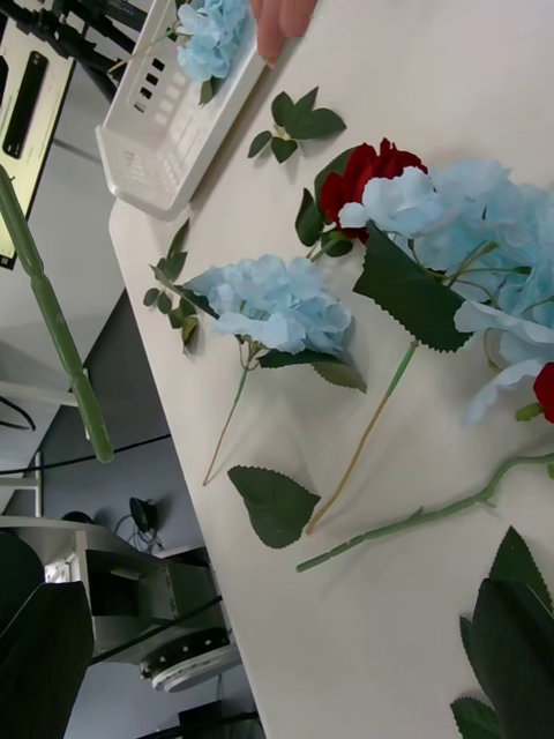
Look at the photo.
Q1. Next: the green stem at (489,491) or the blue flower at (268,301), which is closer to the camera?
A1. the green stem

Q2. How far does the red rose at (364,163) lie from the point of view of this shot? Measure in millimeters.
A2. ~353 millimeters

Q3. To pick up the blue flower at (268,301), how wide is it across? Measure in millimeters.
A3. ~126 millimeters

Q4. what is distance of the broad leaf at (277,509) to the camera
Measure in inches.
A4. ~16.5 inches

